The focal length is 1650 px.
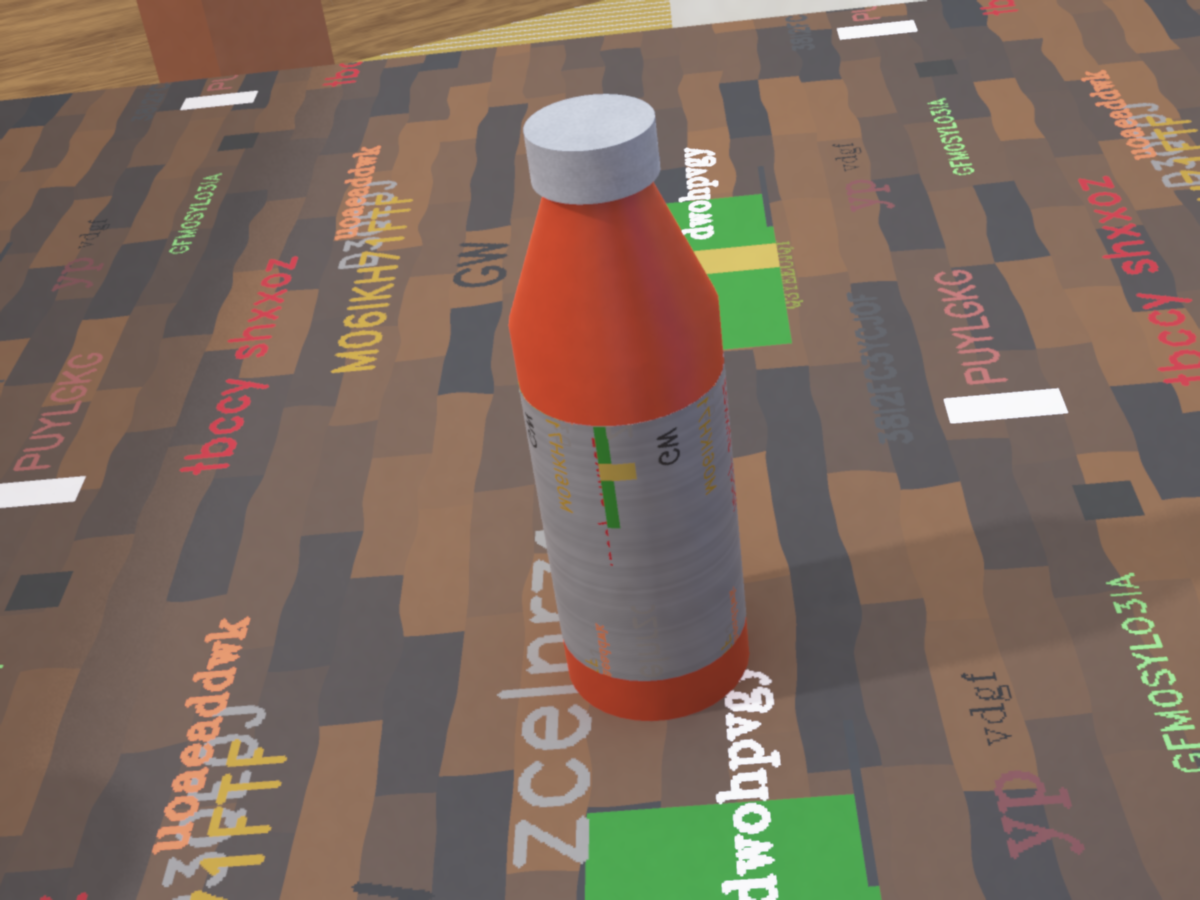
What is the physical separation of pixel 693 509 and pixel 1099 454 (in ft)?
0.57

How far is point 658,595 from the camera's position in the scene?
0.42 metres

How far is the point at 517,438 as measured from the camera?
1.848ft

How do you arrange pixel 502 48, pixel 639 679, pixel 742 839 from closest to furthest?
1. pixel 742 839
2. pixel 639 679
3. pixel 502 48

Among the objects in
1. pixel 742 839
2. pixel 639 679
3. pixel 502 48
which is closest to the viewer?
pixel 742 839

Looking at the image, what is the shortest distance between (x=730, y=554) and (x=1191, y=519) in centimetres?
15.3

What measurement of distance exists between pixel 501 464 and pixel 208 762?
148 mm

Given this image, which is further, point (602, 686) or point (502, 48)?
point (502, 48)

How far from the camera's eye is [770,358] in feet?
1.92

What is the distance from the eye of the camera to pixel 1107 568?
47.4 centimetres

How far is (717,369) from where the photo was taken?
39.9cm

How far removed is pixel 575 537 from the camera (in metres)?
0.42

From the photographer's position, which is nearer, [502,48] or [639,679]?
[639,679]

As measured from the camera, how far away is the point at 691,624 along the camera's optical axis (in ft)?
1.41

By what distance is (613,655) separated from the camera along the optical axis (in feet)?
1.43

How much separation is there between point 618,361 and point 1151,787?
170 mm

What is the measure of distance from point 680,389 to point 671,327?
0.053ft

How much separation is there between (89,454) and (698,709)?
10.26 inches

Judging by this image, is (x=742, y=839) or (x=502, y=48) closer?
(x=742, y=839)

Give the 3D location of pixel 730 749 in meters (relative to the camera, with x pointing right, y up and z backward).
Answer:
(0.034, -0.079, -0.434)

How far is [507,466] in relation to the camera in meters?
0.55

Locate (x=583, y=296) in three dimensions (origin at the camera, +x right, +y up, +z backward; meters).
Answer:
(-0.004, 0.035, -0.377)

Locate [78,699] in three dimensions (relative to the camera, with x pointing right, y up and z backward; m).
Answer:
(-0.152, -0.073, -0.480)
